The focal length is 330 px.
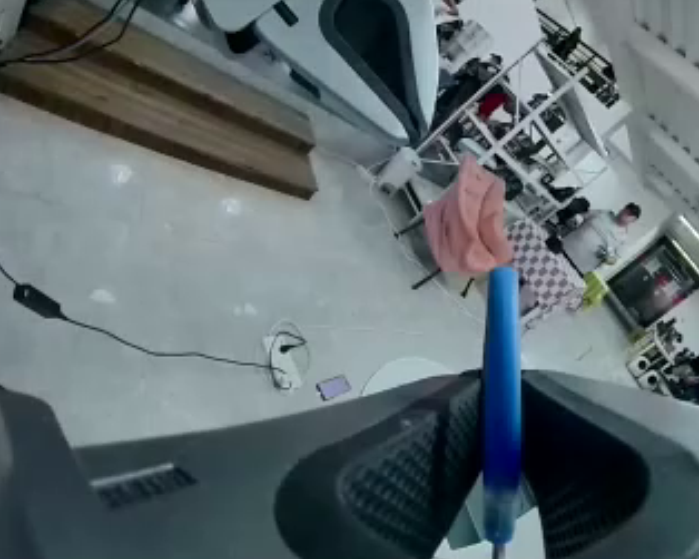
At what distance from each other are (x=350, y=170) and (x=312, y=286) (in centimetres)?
218.0

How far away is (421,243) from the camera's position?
4.754m

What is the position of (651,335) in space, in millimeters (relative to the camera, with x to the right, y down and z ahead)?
(8861, 2263, 7688)

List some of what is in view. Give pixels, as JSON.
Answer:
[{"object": "blue handle", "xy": [499, 377]}]

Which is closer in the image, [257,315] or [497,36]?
[257,315]

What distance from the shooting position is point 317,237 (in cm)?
347.6

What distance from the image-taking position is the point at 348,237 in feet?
12.461

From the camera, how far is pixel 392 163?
474.1cm

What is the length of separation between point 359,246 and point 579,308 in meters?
7.250

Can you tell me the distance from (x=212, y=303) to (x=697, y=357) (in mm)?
11360

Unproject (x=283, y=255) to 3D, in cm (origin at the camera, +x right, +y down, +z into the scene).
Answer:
(-56.5, -20.0, 309.5)

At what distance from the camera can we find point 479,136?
14.734 ft

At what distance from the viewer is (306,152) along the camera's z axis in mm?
3800

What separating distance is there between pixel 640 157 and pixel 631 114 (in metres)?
2.077

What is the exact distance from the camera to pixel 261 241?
9.862 ft

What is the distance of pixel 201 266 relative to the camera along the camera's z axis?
252.8 centimetres

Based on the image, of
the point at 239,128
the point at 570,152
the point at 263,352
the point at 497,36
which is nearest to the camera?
the point at 263,352

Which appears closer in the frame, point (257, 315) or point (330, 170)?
point (257, 315)
